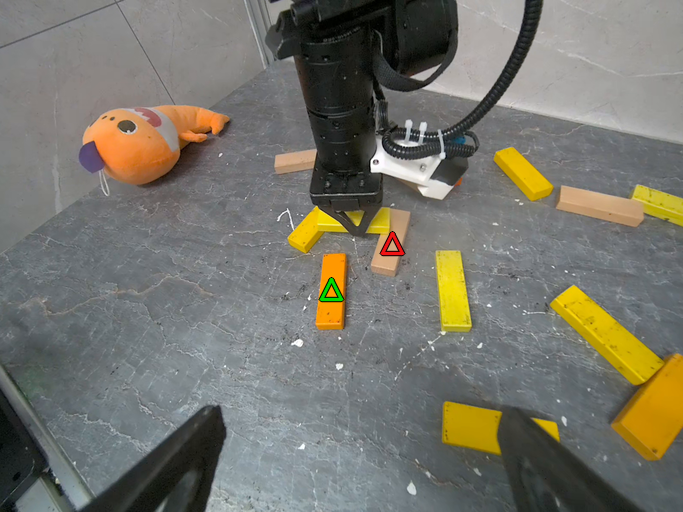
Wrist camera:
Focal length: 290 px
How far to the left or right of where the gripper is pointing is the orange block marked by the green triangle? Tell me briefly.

Should be 40 millimetres to the left.

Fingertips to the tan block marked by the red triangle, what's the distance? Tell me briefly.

268 millimetres in a straight line.

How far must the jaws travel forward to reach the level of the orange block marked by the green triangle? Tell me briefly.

The orange block marked by the green triangle: 213 millimetres.

